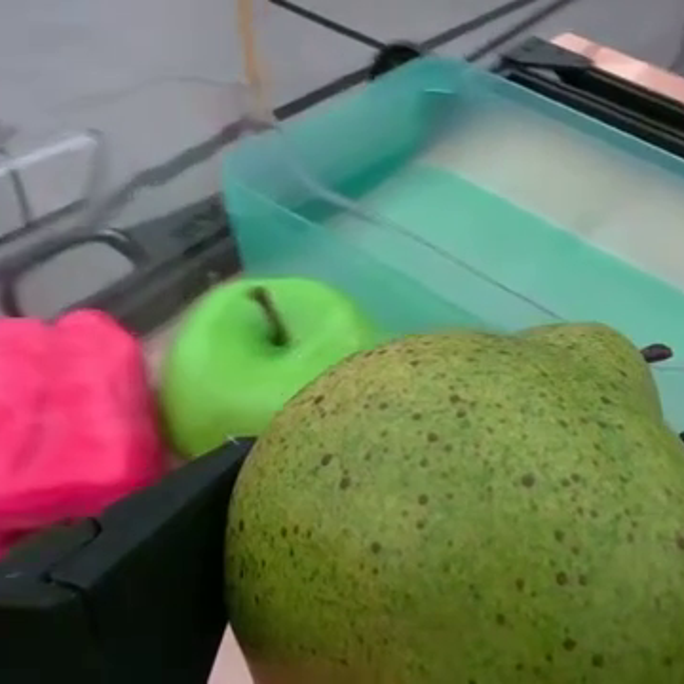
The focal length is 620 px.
1. Once the picture is rotated 180 degrees, which would have the smaller top-origin y pixel value, the green apple or the speckled green pear?
the speckled green pear
2. Printing this photo line by line beginning at the top, would the speckled green pear start printing later than the green apple?
yes
3. Seen by the camera, which item is not farther left, the green apple or the speckled green pear?
the speckled green pear
4. Laying a cloth over one half of the frame, right or left, which half leaves the speckled green pear uncovered?
left
5. Flicking between left and right images of a stereo camera here, which would appear to jump more: the speckled green pear or the green apple?
the speckled green pear
